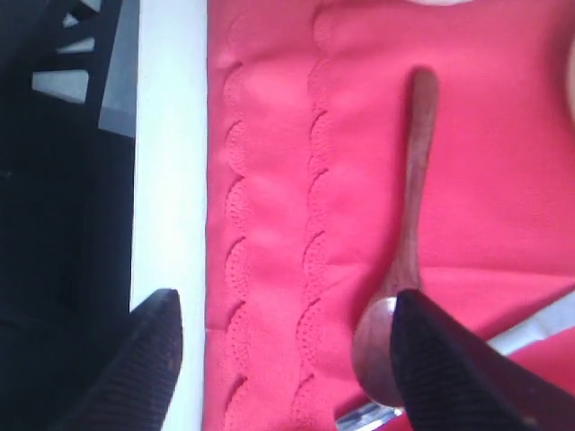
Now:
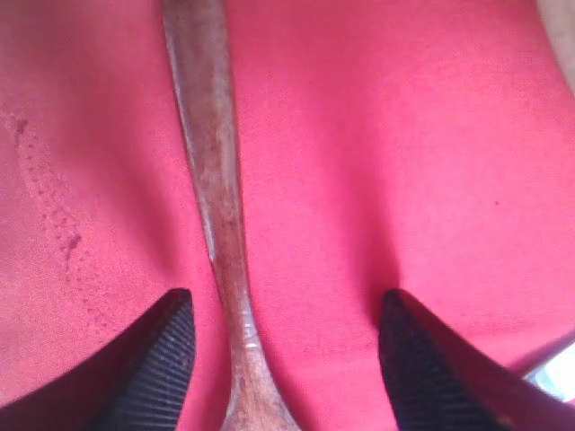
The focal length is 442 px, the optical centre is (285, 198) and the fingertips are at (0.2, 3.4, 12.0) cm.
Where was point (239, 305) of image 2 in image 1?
[413, 214]
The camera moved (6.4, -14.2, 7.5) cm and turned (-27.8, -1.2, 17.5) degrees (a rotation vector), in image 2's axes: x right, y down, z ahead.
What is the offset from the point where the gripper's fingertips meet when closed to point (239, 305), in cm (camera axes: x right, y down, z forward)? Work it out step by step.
Match in image 1: (413, 214)
Lens distortion: small
Without the rotation = (413, 214) rotated by (27.8, 1.2, -17.5) degrees = (404, -62)
Parallax in y = -62 - 305 = -367 px
Pixels from centre = -62 - 198 = -260 px
Depth = (focal length · move down - pixels from centre · move ahead) / parallax = (442 · (-14.2) - (-260) · 7.5) / (-367) = (-6276.4 - (-1950)) / (-367) = -4326.4 / (-367) = 11.8 cm
Right of the camera = (x - centre x) · depth / focal length = (239 - 285) · 11.8 / 442 = -1.2 cm
Down from the camera = (y - centre y) · depth / focal length = (305 - 198) · 11.8 / 442 = 2.9 cm
Offset = (right, down, depth) - fingertips = (-1.2, 2.9, 11.8) - (0.2, 3.4, 12.0) = (-1.4, -0.5, -0.2) cm
Between the fingers? yes
